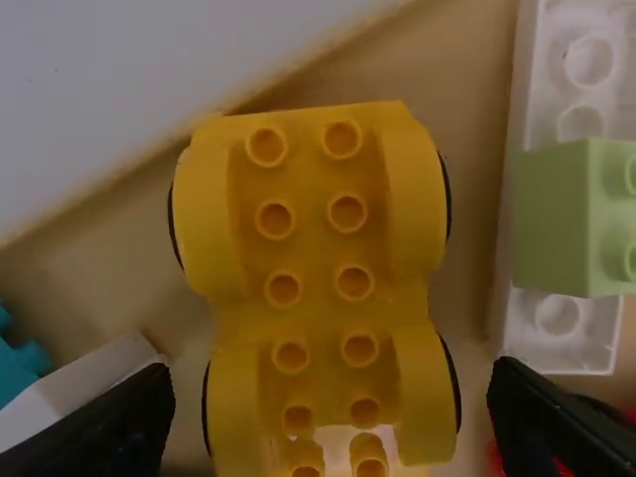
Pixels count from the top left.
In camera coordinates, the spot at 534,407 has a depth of 7.2 centimeters.
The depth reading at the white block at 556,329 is 11.2 centimeters.
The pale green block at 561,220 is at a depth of 8.7 centimeters.
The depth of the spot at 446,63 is 10.9 centimeters.
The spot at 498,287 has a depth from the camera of 11.4 centimeters.
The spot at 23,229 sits 10.6 centimeters from the camera.
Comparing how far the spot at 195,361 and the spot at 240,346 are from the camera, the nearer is the spot at 240,346.
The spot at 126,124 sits 10.9 centimeters from the camera.
